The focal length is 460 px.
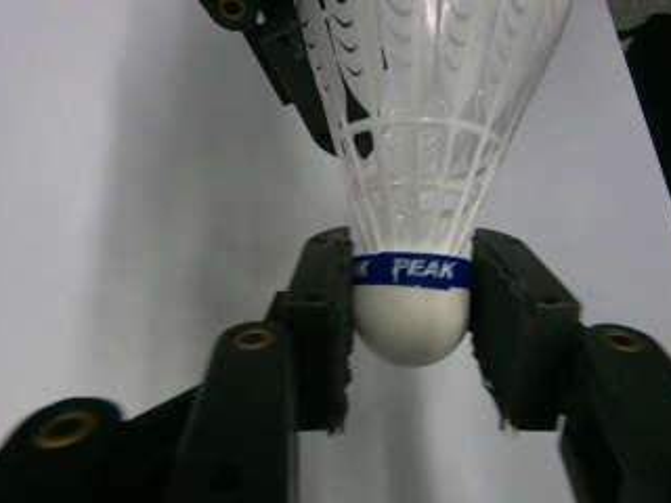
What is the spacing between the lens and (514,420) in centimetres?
7.7

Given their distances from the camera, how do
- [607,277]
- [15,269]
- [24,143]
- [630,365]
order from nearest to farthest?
[630,365]
[607,277]
[15,269]
[24,143]

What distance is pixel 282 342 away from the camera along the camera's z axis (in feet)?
0.232

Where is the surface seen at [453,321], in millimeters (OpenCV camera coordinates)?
(23, 13, 85)

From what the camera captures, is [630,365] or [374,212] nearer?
[630,365]

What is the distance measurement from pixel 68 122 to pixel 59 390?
0.139 meters

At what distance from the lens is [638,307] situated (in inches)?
6.40

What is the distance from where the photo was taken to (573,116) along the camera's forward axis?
0.193 meters

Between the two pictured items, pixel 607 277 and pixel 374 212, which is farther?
pixel 607 277

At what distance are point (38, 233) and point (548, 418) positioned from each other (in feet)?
0.789

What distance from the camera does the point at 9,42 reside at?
28.1 centimetres

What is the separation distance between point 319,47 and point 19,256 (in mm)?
211

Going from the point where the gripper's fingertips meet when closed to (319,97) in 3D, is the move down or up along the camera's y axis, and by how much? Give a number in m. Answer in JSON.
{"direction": "up", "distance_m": 0.039}

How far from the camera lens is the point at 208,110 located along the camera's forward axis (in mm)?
235

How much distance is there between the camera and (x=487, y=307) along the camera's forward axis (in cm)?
8.7

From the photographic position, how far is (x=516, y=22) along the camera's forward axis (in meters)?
0.075

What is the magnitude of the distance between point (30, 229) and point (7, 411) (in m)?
0.085

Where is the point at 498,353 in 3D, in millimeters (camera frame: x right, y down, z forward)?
(30, 19, 82)

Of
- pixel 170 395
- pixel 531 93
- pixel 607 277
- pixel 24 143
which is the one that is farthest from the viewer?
pixel 24 143

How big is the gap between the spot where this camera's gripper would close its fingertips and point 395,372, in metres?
0.073

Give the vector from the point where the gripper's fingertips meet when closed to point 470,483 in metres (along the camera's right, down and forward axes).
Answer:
(0.030, 0.074, 0.044)

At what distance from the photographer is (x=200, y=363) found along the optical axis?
0.191 metres

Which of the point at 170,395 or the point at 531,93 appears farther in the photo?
the point at 170,395

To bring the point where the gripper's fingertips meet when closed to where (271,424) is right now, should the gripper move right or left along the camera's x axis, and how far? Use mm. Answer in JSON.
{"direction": "left", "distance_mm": 26}

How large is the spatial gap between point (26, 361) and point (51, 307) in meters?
0.025

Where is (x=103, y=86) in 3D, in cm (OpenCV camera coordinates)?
(-12.5, -8.9, 25.5)
